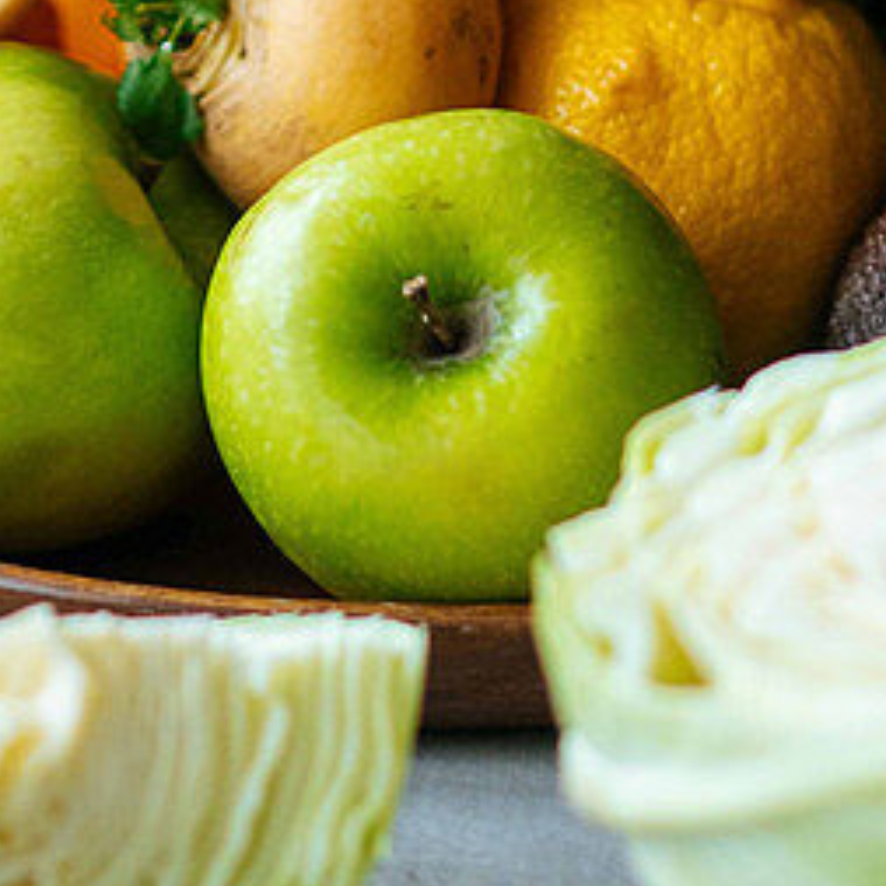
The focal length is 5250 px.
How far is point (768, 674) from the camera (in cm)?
68.1
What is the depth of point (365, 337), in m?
0.806
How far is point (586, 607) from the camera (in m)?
0.701
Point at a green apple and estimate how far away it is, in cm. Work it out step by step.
Position in the image: (446, 348)
Opposite edges: (257, 520), (635, 183)
Span in pixels = √((635 - 257)² + (520 - 183)²) = 506 px
Actual span ≈ 7.8 cm
Depth = focal length × actual span / span in pixels = 5250 × 7.8 / 506 = 80.9 cm
